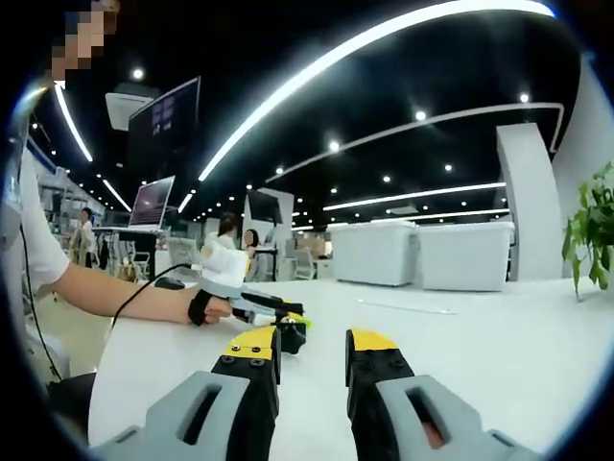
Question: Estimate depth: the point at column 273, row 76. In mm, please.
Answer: The depth is 1946 millimeters.

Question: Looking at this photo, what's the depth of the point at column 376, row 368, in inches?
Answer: The point at column 376, row 368 sits about 2.5 inches away.

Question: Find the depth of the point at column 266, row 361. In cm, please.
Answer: That's 7.1 centimeters.

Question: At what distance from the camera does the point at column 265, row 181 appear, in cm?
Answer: Close to 498.2 centimeters.

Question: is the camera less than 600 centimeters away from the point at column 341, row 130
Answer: yes

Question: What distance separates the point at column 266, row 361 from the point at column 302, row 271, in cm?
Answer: The distance is about 370.4 centimeters.

